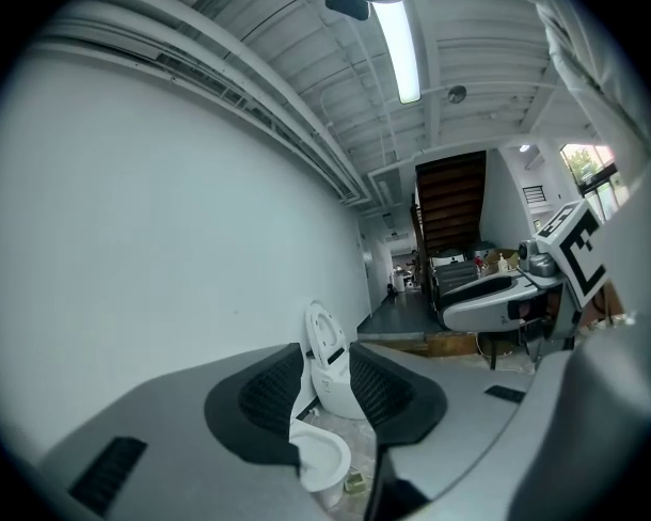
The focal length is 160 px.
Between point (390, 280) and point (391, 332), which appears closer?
point (391, 332)

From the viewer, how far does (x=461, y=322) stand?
129 millimetres

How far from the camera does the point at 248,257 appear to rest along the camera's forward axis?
1.02m

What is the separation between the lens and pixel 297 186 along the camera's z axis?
1737 mm

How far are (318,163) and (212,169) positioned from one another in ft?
4.57

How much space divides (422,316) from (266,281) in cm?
262.1

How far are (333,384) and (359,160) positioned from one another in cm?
279.6

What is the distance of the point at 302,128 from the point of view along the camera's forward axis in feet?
4.14

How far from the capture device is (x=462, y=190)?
2.15 m

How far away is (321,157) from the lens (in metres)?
1.69

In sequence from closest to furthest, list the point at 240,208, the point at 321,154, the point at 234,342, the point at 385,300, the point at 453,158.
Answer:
the point at 234,342 → the point at 240,208 → the point at 321,154 → the point at 453,158 → the point at 385,300

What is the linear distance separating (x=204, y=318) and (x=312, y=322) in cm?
79.5

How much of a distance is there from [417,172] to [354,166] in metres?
1.07

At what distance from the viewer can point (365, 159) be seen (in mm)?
2212

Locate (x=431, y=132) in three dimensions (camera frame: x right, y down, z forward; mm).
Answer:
(1348, -1627, 1517)

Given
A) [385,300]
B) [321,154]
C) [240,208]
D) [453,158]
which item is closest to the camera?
[240,208]

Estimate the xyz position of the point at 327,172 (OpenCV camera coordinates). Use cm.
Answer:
(2.4, -123.4, 209.7)

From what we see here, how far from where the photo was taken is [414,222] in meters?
3.71

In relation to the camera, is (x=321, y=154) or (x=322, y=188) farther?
(x=322, y=188)

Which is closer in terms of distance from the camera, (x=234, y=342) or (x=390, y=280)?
(x=234, y=342)

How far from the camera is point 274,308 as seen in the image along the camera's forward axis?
1.12m

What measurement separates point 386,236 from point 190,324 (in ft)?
14.89

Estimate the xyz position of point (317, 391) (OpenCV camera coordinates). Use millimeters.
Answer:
(-67, 1112, 1143)
